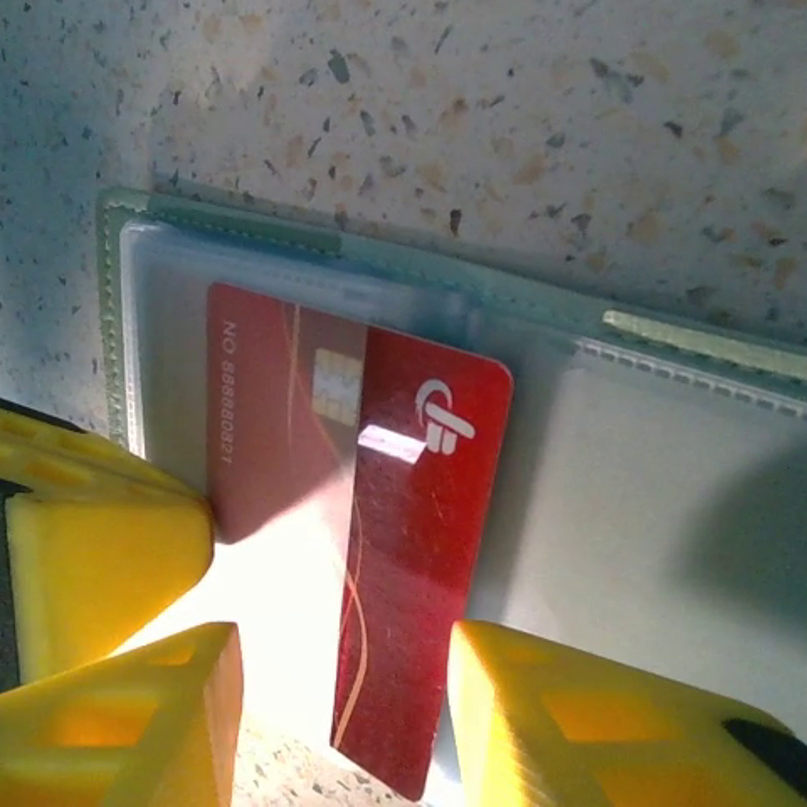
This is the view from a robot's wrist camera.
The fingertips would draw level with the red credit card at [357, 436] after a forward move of 2.1 cm.
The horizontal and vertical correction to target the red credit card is 0.2 cm to the right and 2.4 cm up.
